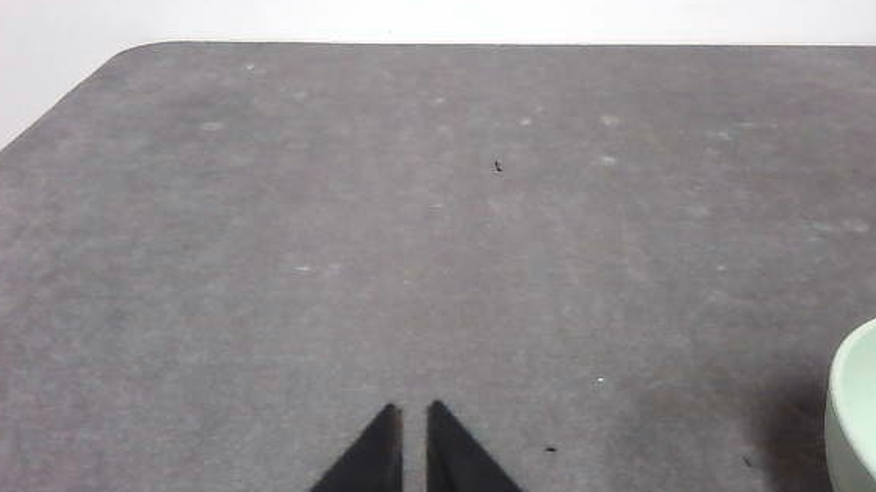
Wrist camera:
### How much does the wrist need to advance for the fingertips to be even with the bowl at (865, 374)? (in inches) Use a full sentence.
In the gripper's forward direction, the gap from the tips to the bowl at (865, 374) measures 4.2 inches.

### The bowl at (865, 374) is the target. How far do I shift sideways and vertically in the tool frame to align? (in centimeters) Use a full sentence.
To center the bowl at (865, 374) on the tool axis, the gripper moves 15.2 centimeters to the right and 5.2 centimeters down.

